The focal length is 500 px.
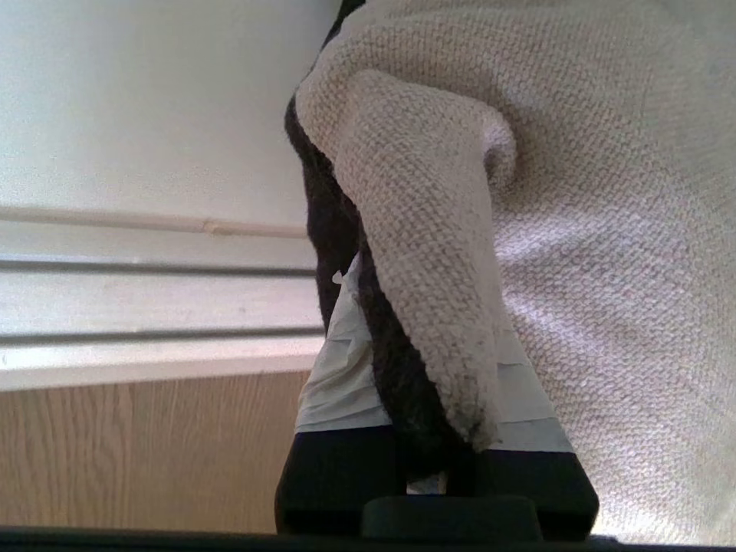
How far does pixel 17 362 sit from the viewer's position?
0.233 m

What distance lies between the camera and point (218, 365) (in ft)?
0.930

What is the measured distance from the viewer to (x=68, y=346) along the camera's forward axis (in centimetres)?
24.2

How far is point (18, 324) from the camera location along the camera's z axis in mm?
228

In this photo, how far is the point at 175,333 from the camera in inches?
10.43

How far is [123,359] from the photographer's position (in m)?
0.257
